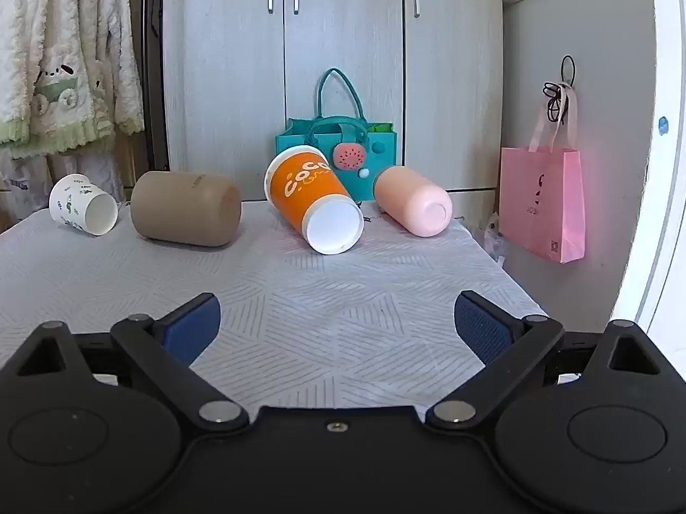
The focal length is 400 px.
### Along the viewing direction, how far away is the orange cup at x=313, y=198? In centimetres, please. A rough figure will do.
38

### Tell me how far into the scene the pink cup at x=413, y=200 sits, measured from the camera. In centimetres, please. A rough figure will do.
42

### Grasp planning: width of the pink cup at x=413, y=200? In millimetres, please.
59

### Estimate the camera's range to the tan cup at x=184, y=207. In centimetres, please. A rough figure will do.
37

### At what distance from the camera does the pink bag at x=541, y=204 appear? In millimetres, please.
892

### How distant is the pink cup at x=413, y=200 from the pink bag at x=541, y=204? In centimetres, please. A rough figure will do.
64

